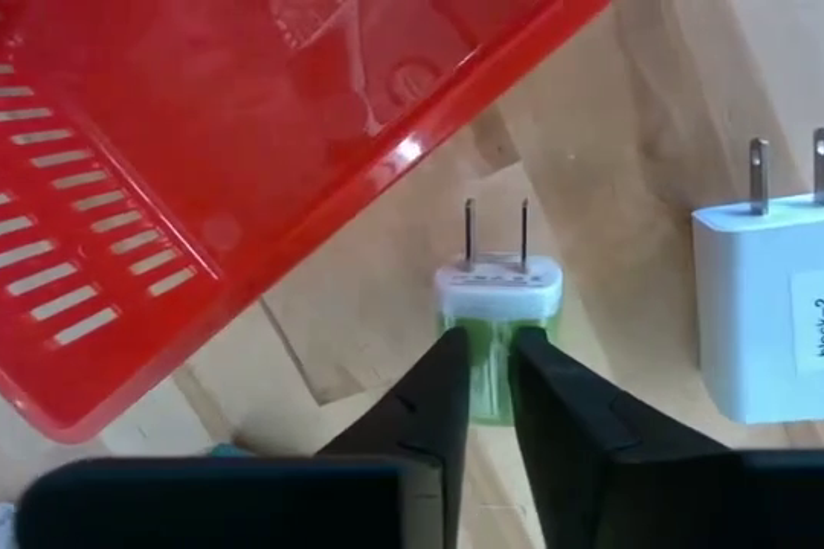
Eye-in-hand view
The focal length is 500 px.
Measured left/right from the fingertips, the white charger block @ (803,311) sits 6 centimeters to the right.
